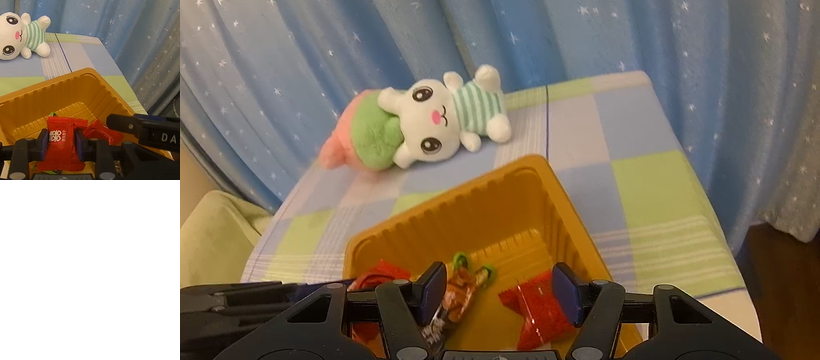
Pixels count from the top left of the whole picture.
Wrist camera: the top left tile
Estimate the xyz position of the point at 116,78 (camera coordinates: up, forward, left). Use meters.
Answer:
(0.032, 0.432, -0.077)

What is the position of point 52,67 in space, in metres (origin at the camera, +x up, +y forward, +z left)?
(0.059, 0.381, 0.096)

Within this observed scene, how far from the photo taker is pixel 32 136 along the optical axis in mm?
237

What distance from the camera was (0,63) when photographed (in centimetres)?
33.2

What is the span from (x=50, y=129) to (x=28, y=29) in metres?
0.295

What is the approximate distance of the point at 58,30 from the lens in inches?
23.05

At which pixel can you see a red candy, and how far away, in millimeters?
(61,145), 137 millimeters

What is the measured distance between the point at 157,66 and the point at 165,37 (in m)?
0.252

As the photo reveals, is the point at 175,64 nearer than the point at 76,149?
No

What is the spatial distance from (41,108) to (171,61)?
3.412 feet

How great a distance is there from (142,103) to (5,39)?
121.9 cm

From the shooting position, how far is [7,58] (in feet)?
1.087

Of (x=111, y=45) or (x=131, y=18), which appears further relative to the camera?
(x=111, y=45)

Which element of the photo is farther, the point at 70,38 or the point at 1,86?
the point at 70,38

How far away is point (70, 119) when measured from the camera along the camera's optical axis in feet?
0.514

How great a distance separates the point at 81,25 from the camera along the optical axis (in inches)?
22.59

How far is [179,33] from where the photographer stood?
866 mm

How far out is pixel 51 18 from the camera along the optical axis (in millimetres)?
570
